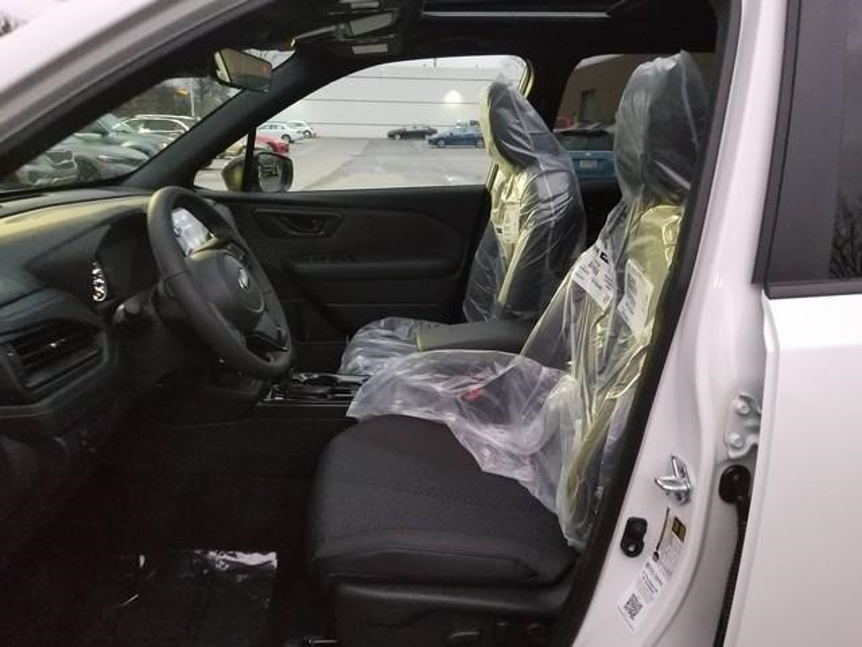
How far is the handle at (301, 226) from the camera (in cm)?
215.9
